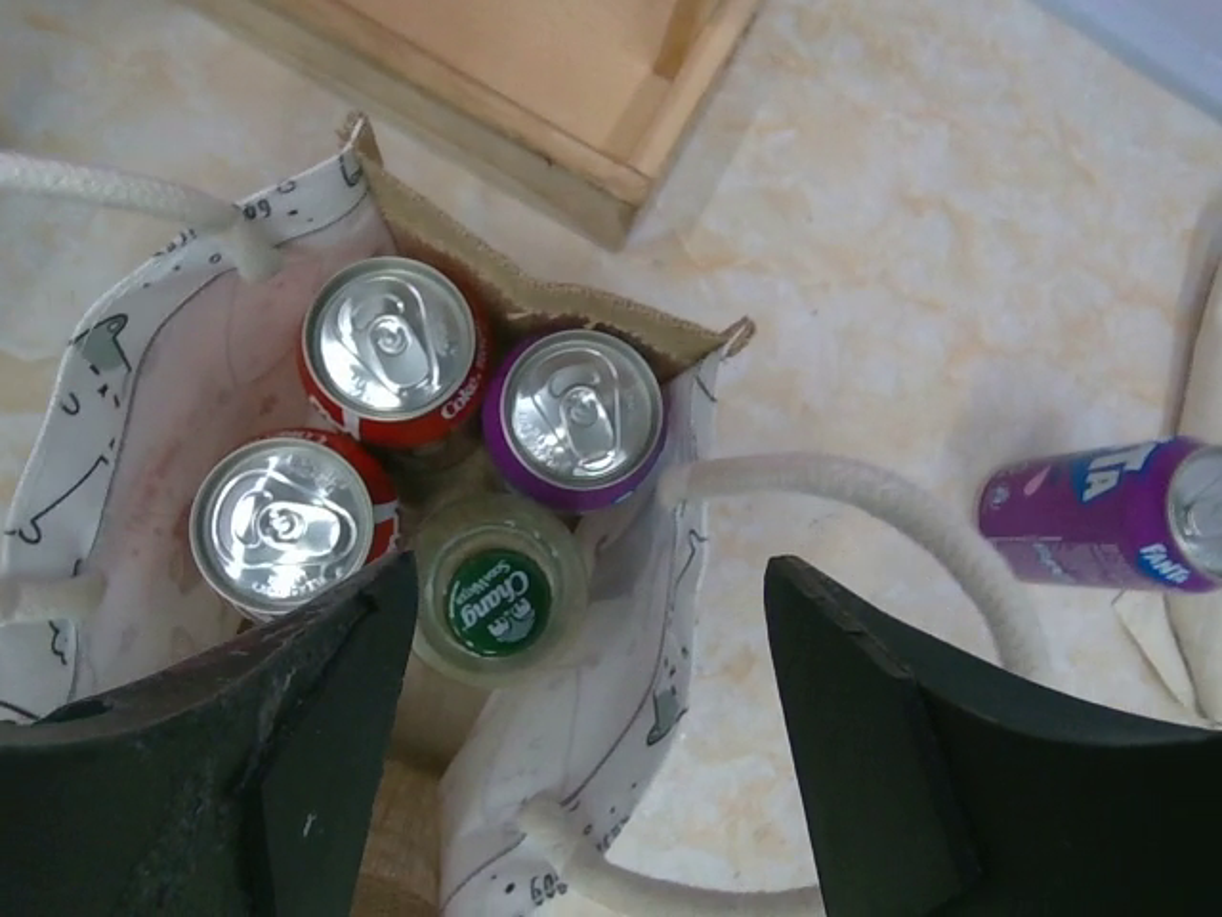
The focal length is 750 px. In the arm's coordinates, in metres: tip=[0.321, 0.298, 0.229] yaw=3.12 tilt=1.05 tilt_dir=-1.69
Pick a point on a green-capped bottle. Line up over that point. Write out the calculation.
Green-capped bottle: pixel (503, 568)
Going straight down, the gripper lands at: (553, 575)
Offset right in the picture ≈ -0.016 m
Offset up in the picture ≈ 0.001 m
Picture right, in the arm's axes = (cos(yaw), sin(yaw)) = (cos(3.12), sin(3.12)) = (-1.000, 0.022)
Picture up, in the arm's axes = (-sin(yaw), cos(yaw)) = (-0.022, -1.000)
Move = offset right × picture right + offset up × picture up = -0.016 × (-1.000, 0.022) + 0.001 × (-0.022, -1.000) = (0.016, -0.001) m
Goal = tip + move = (0.321, 0.298) + (0.016, -0.001) = (0.337, 0.297) m
Length of the move = √(0.016² + (-0.001)²) = 0.016 m
Lined up before moving (within 0.02 m)? 0.016 < 0.02, so yes
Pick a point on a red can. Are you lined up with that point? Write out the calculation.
Red can: pixel (392, 362)
Going straight down, the gripper lands at: (553, 575)
Offset right in the picture ≈ -0.050 m
Offset up in the picture ≈ 0.066 m
Picture right, in the arm's axes = (cos(yaw), sin(yaw)) = (cos(3.12), sin(3.12)) = (-1.000, 0.022)
Picture up, in the arm's axes = (-sin(yaw), cos(yaw)) = (-0.022, -1.000)
Move = offset right × picture right + offset up × picture up = -0.050 × (-1.000, 0.022) + 0.066 × (-0.022, -1.000) = (0.049, -0.067) m
Goal = tip + move = (0.321, 0.298) + (0.049, -0.067) = (0.370, 0.231) m
Length of the move = √(0.049² + (-0.067)²) = 0.083 m
Lined up (within 0.02 m)? 0.083 ≥ 0.02, so no
